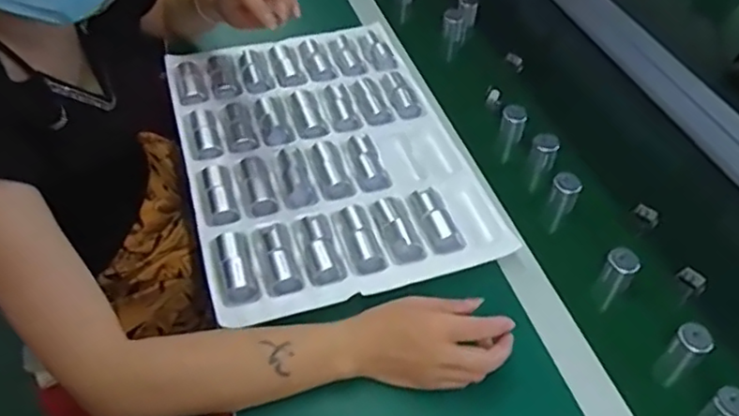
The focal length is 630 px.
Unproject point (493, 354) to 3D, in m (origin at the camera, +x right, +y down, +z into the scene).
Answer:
(0.108, 0.128, 0.554)

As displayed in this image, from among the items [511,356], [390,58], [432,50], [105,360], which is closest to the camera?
[105,360]

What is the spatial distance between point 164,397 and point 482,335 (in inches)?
10.83

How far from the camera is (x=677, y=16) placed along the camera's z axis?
134.6 centimetres

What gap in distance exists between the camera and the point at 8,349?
139.5 cm

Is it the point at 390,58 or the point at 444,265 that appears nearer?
the point at 444,265

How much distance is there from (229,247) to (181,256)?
0.628ft

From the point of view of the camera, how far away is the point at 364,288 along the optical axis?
63.0cm

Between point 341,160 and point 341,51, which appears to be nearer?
point 341,160

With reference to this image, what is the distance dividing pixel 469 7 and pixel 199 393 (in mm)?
703

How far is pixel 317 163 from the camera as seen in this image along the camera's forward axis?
72.6 centimetres

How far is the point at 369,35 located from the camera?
90.4cm

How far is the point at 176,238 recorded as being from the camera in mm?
816

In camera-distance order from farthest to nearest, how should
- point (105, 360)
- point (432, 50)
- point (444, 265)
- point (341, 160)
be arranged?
point (432, 50), point (341, 160), point (444, 265), point (105, 360)

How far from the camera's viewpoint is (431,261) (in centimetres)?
65.1

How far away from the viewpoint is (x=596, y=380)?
592 mm

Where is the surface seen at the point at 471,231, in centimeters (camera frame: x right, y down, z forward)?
(10.9, 2.6, 67.8)

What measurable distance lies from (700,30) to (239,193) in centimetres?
109.4

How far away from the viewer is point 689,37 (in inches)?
52.43

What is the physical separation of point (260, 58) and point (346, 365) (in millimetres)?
483

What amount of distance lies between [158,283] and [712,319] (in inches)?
26.94

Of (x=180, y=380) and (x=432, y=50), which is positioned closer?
(x=180, y=380)

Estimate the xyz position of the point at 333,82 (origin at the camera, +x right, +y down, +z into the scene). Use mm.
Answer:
(-48, -166, 843)
